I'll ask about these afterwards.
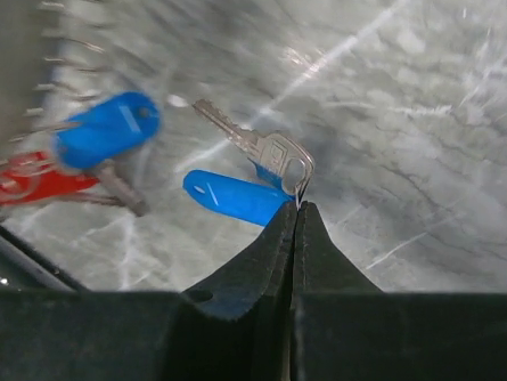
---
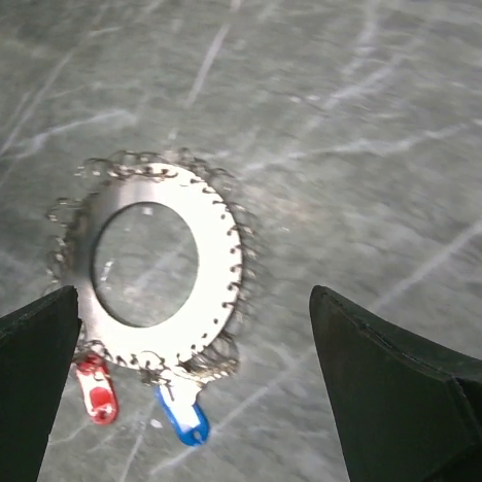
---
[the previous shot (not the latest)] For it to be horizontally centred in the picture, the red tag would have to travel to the right.
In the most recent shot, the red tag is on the left.
